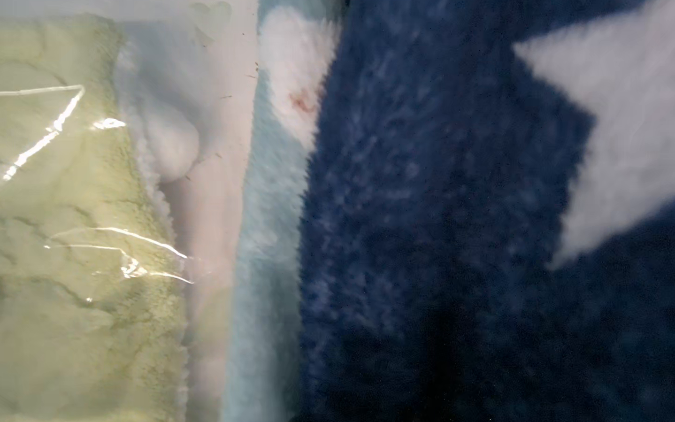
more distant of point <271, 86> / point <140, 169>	point <140, 169>
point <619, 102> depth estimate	7 cm
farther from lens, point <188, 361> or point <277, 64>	point <188, 361>
